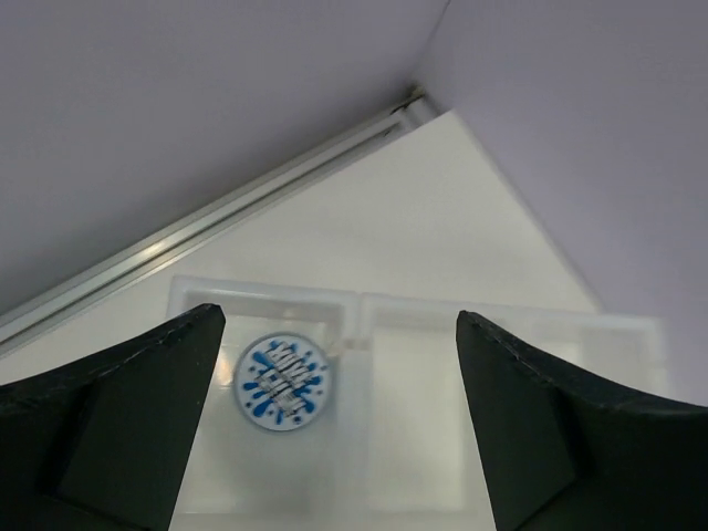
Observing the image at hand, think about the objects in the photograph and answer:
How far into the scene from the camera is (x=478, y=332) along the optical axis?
127 millimetres

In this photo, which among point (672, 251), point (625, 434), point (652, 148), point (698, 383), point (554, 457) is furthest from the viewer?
point (698, 383)

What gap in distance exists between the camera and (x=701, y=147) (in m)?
0.27

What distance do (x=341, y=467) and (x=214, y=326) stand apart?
0.523ft

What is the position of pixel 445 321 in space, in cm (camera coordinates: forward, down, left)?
(31.5, 3.8, -6.6)

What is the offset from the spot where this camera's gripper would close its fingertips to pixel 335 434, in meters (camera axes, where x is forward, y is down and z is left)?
(0.119, 0.085, 0.005)

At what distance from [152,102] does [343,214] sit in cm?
17.9

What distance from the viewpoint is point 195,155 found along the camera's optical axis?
0.33 meters

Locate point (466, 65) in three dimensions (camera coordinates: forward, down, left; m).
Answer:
(0.394, -0.186, -0.102)

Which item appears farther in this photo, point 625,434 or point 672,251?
point 672,251

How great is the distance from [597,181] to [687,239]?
2.97 inches

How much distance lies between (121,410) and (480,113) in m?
0.41

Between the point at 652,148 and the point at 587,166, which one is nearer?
the point at 652,148

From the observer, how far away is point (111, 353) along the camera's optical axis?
0.320 ft

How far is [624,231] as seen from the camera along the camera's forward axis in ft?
1.15

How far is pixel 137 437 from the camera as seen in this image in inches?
3.63

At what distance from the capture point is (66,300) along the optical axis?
332 mm

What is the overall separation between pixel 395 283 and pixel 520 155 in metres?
0.17

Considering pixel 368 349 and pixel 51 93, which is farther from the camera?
pixel 368 349

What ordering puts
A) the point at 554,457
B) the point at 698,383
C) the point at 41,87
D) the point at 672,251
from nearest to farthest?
the point at 554,457 < the point at 41,87 < the point at 672,251 < the point at 698,383

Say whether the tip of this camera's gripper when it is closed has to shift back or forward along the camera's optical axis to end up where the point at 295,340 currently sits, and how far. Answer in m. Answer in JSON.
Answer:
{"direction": "forward", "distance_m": 0.132}

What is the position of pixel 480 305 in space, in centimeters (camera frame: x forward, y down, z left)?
(31.3, 2.6, -9.1)

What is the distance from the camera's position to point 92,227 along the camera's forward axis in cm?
32.4

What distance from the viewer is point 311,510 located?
31.8 cm

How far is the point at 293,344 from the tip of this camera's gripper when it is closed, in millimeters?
138

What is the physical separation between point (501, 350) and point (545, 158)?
31.9 cm

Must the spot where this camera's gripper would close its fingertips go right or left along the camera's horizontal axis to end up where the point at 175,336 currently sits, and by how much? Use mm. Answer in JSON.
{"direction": "left", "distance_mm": 40}
